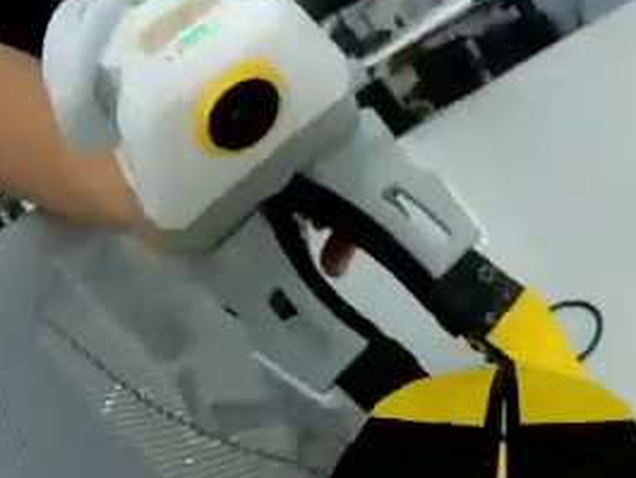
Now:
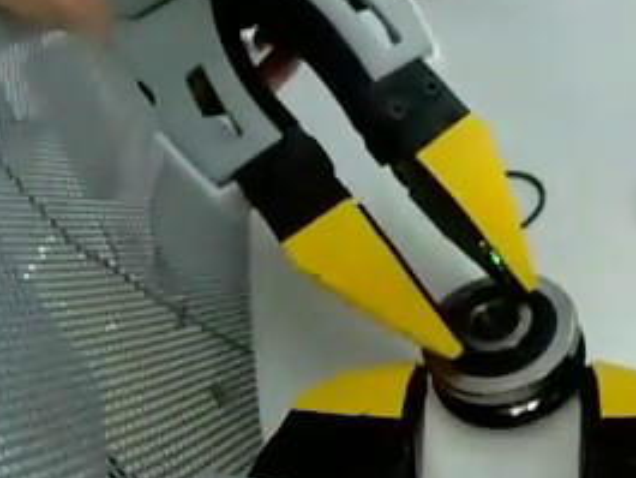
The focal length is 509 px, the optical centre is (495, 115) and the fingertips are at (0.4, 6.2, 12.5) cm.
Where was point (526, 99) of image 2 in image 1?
[565, 221]
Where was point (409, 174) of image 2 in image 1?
[481, 347]
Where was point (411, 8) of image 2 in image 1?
[452, 198]
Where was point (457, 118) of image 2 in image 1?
[515, 297]
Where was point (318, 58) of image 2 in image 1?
[376, 251]
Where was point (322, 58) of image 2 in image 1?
[381, 252]
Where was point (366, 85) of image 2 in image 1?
[428, 281]
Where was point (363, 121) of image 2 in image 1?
[430, 308]
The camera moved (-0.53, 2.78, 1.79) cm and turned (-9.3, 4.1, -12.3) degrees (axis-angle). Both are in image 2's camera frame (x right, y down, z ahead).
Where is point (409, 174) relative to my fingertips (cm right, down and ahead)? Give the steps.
Same point in image 1: (481, 347)
Lens distortion: too large to triangulate
Depth by eye ≈ 13.4 cm
Right of the camera = (x - centre x) · depth / focal length = (409 - 495) · 13.4 / 509 = -2.3 cm
Down from the camera = (y - centre y) · depth / focal length = (174 - 115) · 13.4 / 509 = 1.6 cm
Offset = (right, down, depth) - fingertips = (-2.3, 1.6, 13.4) - (0.4, 6.2, 12.5) = (-2.7, -4.6, 0.9) cm
Would closing now pinch that exact spot? no
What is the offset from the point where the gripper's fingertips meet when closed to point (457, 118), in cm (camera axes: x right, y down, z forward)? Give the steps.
Same point in image 1: (515, 297)
Lens distortion: too large to triangulate
Depth by eye ≈ 13.1 cm
Right of the camera = (x - centre x) · depth / focal length = (457 - 495) · 13.1 / 509 = -1.0 cm
Down from the camera = (y - centre y) · depth / focal length = (118 - 115) · 13.1 / 509 = 0.1 cm
Offset = (right, down, depth) - fingertips = (-1.0, 0.1, 13.1) - (0.4, 6.2, 12.5) = (-1.4, -6.1, 0.6) cm
Would closing now pinch that exact spot? no
